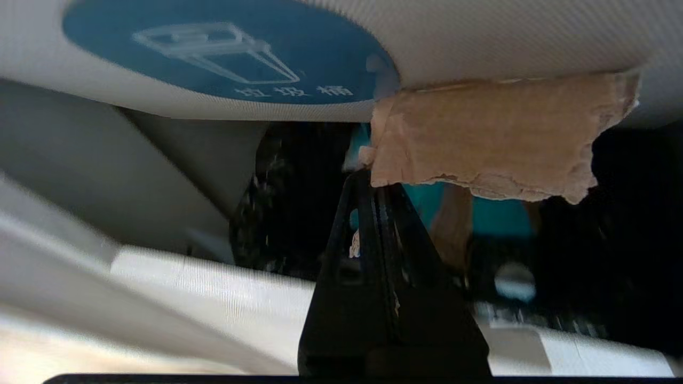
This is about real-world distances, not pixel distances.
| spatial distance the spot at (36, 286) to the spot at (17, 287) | 1.0 cm. |
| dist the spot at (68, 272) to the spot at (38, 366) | 11.1 cm. |
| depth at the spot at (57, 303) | 24.4 cm. |
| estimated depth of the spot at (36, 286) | 23.2 cm. |
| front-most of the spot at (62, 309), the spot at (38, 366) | The spot at (62, 309). |
